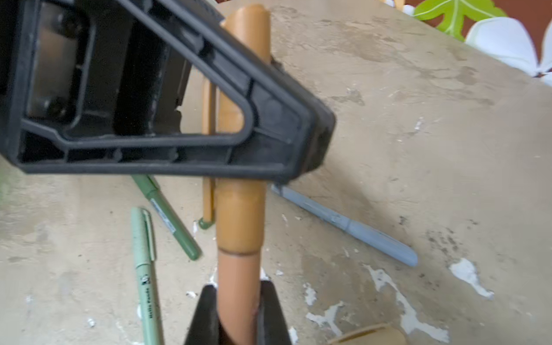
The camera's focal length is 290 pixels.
3D dist the spot at 192,325 to the table at 446,102 ... 0.440 m
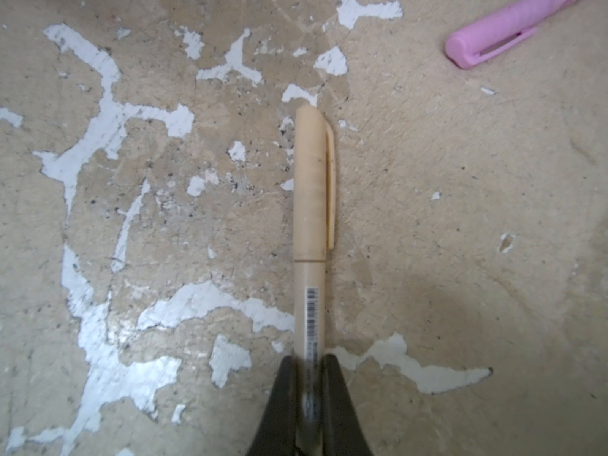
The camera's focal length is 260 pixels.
3D dist the slim plastic beige pen at 309,292 to the beige cap at 312,181 ... 0.038 m
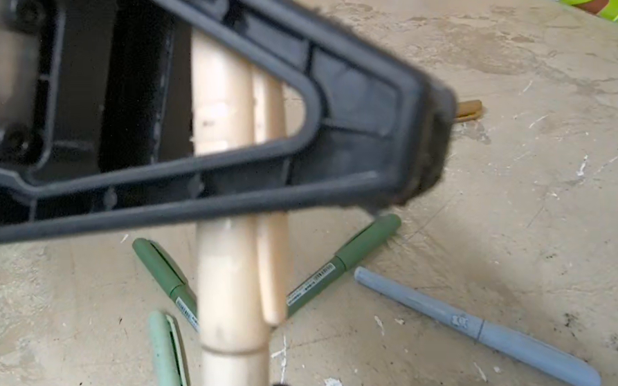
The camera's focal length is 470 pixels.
3D dist the spot at 241,171 to the light blue pen at 487,332 ... 0.274 m
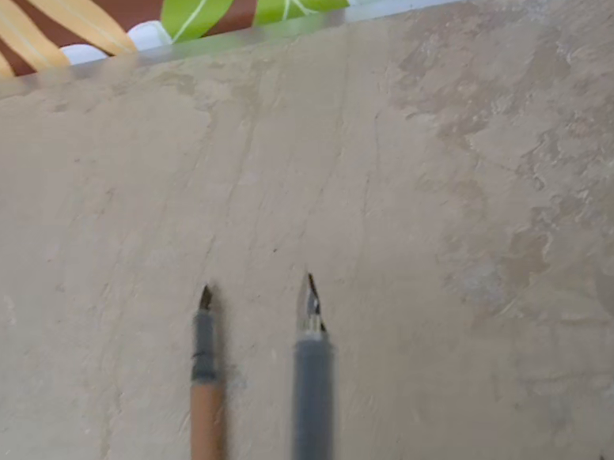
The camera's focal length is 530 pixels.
3D dist the spot at 382,9 to the spot at 192,274 ... 0.174 m
